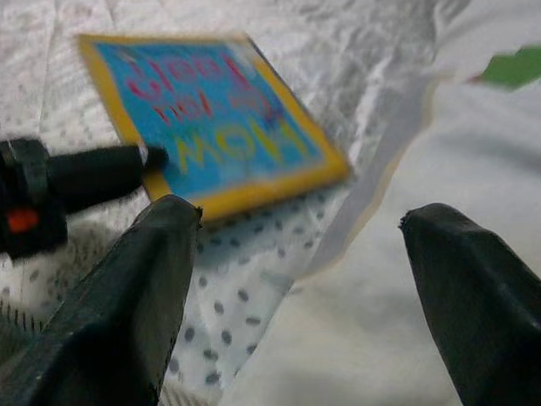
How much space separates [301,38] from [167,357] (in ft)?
1.818

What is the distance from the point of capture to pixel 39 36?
0.571 metres

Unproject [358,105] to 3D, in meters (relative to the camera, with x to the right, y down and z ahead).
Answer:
(0.100, -0.111, 0.401)

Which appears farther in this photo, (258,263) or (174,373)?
(258,263)

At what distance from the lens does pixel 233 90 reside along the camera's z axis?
0.336 m

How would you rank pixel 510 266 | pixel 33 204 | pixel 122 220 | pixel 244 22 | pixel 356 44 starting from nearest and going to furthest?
pixel 510 266, pixel 33 204, pixel 122 220, pixel 356 44, pixel 244 22

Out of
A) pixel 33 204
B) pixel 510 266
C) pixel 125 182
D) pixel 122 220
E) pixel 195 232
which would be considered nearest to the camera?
pixel 510 266

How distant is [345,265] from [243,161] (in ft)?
0.518

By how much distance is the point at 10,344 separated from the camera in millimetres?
212

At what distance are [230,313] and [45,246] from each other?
11.1 cm

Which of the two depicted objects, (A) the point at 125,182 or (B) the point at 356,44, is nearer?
(A) the point at 125,182

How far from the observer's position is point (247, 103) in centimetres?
33.1

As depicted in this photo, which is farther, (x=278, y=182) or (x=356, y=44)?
(x=356, y=44)

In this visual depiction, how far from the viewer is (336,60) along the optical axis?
48.7 cm

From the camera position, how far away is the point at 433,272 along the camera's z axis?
3.29 inches

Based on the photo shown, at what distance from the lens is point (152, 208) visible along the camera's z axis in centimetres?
9.1

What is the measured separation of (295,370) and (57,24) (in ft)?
2.323

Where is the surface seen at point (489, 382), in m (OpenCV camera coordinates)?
(0.040, 0.033, 0.065)

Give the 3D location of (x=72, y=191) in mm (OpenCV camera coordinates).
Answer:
(-112, -6, 202)

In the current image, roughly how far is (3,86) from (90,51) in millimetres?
224

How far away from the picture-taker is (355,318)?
133mm

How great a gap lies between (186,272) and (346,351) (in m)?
0.071

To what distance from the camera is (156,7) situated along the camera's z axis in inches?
26.62
